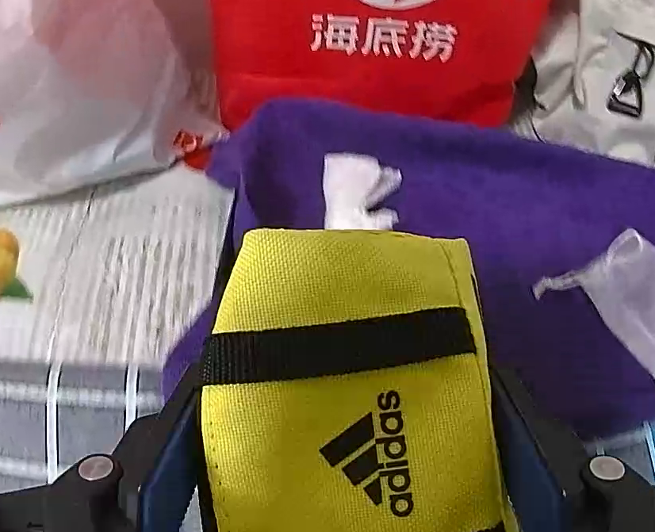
[request] Would you say point (645, 436) or point (18, 95) is farther from the camera?
[reply] point (645, 436)
[request] Would you say point (592, 379) or point (411, 329) is farther from the camera?
[reply] point (592, 379)
[request] Would you say point (587, 332) or point (427, 480) is farther from the camera?
[reply] point (587, 332)
[request] Depth reading at point (350, 286) (inches)? Just the number.
[reply] 3.9
